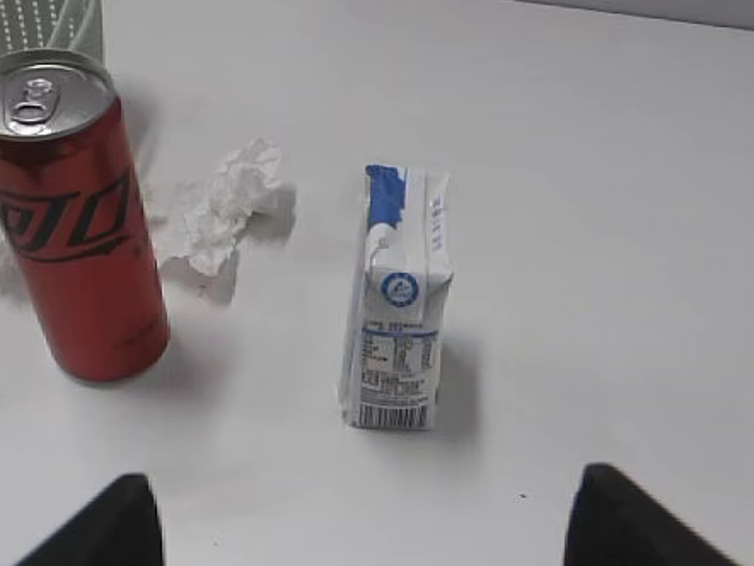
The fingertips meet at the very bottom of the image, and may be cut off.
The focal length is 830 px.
Q1. Is the can located at <43, 118> less than 9.9 cm away from the gripper tips or not?
[1] No
[2] Yes
A1. 1

